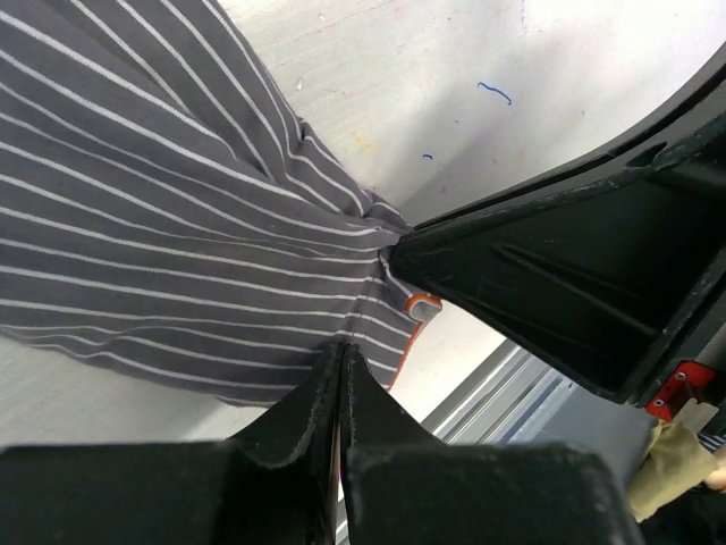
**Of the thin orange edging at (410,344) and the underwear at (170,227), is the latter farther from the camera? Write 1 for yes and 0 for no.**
0

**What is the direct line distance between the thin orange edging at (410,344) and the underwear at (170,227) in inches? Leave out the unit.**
3.9

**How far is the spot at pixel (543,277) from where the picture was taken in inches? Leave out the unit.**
4.9

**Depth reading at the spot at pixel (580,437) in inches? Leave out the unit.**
14.3

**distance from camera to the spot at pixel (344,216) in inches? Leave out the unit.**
5.4

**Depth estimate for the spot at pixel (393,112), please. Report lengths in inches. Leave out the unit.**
6.2

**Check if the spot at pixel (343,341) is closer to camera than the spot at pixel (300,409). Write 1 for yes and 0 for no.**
0

